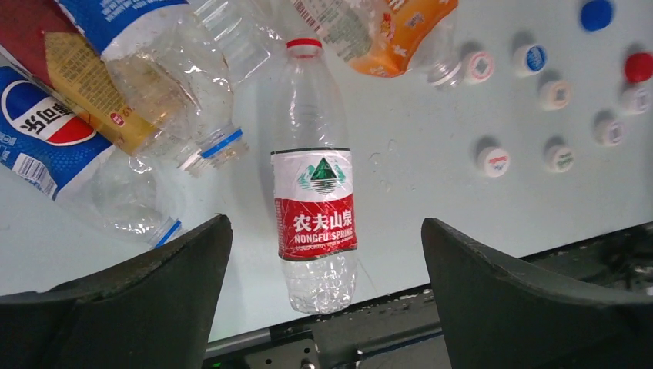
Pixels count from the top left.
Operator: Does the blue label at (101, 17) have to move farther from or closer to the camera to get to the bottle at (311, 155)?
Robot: farther
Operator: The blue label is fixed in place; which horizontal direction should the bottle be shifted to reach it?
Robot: left
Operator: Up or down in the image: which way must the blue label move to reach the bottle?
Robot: down
